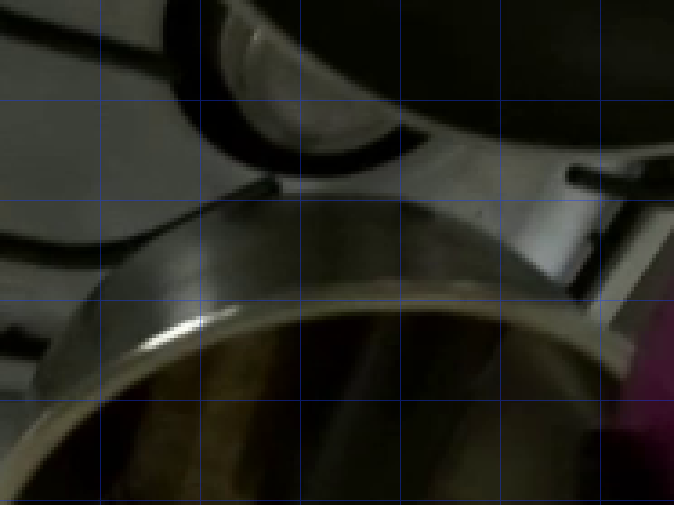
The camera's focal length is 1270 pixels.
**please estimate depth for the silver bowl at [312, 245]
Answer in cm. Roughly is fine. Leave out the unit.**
27

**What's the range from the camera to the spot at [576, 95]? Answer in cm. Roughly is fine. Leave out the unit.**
29

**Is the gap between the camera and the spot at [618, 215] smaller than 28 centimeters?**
no

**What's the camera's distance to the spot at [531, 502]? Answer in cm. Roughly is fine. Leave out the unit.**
33

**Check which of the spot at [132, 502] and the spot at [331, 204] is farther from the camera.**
spot at [132, 502]

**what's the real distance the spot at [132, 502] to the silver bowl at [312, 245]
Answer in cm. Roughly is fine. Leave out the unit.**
11

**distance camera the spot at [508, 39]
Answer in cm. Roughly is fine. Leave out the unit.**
29

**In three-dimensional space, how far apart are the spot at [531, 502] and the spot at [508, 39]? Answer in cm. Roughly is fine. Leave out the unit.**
12

